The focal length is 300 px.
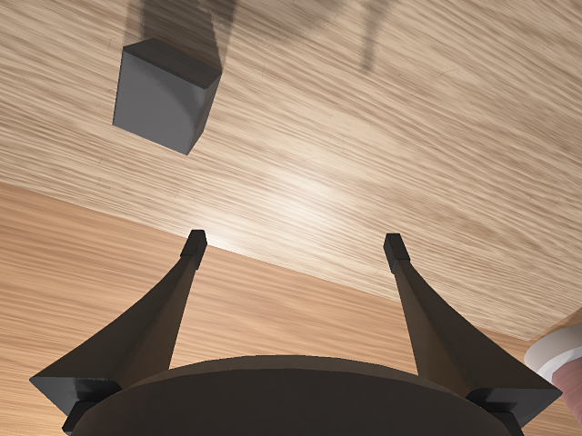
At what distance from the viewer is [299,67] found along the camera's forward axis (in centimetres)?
14.7

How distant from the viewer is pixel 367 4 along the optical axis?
13.2 centimetres

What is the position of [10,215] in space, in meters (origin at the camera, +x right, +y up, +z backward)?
(-0.186, 0.002, -0.201)

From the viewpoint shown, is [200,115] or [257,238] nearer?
[200,115]

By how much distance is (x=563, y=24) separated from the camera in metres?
0.136

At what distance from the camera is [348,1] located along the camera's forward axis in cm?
13.1

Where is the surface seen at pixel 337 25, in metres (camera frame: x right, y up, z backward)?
(0.021, 0.087, -0.136)

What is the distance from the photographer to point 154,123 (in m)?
0.130

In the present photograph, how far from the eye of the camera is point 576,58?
144 mm

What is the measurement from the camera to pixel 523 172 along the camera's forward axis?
17.9cm

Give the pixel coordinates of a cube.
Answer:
(164,94)

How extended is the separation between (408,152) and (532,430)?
477mm

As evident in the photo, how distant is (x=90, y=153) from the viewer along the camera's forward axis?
174mm

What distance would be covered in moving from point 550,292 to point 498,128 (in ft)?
0.541

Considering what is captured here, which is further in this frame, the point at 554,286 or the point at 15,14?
the point at 554,286

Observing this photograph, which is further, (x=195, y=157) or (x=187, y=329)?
(x=187, y=329)

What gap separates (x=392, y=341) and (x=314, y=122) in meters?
0.224

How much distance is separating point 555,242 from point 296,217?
0.182 metres
